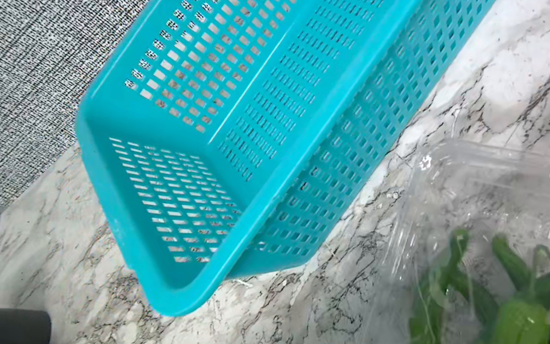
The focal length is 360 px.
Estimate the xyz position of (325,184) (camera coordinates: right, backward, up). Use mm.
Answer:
(33, -228, -7)

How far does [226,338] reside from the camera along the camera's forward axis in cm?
31.0

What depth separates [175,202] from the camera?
0.31m

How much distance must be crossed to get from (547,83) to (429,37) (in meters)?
0.08

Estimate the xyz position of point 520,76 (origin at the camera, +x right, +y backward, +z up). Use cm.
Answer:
(16.2, -21.1, 6.1)

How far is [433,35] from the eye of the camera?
212 millimetres

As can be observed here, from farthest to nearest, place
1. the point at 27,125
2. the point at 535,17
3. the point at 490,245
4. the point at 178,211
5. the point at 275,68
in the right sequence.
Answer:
1. the point at 27,125
2. the point at 275,68
3. the point at 178,211
4. the point at 535,17
5. the point at 490,245

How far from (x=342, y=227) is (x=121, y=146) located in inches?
8.04

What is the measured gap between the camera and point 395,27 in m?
0.17

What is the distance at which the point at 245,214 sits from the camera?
196 mm

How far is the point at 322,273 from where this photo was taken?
0.880 ft

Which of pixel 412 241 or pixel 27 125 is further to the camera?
pixel 27 125

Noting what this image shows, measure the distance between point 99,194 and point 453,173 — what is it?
0.25m

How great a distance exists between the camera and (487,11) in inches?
9.56

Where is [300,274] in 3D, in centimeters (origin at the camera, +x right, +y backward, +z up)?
(2.2, -28.1, -7.4)

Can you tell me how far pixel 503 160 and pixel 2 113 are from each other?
67.5 cm

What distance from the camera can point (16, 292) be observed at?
57.2 centimetres

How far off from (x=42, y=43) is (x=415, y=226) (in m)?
0.56

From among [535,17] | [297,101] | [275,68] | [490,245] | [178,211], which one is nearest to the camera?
[490,245]

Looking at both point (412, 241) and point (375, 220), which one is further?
point (375, 220)

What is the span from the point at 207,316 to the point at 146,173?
0.12 metres

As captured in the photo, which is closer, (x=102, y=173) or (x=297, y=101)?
(x=102, y=173)

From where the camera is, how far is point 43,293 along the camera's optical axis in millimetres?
524
